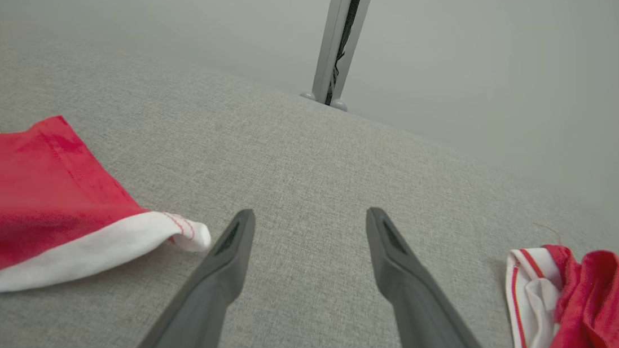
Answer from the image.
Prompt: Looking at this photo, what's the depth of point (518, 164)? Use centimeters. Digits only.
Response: 59.7

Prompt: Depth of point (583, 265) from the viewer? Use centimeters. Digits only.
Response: 16.4

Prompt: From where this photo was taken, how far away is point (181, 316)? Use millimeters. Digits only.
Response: 60

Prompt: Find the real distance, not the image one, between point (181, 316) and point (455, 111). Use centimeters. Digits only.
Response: 62.4

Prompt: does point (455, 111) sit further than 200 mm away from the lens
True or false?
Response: true

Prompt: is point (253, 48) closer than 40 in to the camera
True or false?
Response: true

